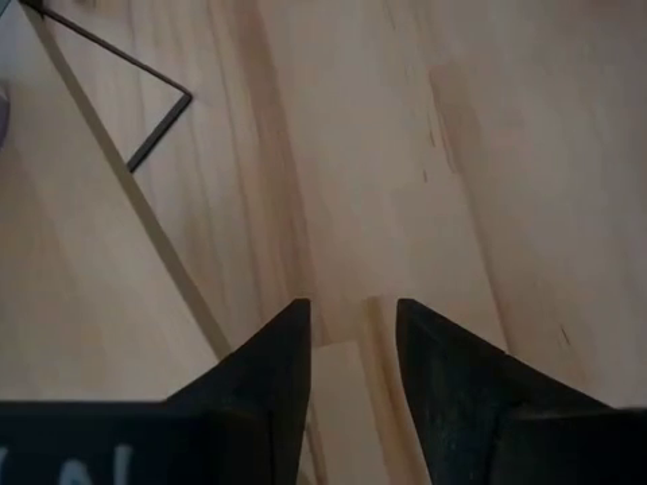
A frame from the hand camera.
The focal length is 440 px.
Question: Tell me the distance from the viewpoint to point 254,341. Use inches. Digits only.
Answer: 3.2

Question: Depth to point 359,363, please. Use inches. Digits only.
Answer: 11.6

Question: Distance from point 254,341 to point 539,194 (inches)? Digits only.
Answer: 9.1

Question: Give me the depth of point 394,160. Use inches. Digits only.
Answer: 11.8

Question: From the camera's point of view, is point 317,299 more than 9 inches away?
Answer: Yes

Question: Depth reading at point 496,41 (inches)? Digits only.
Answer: 10.9

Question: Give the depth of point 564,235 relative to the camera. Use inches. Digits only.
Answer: 9.9

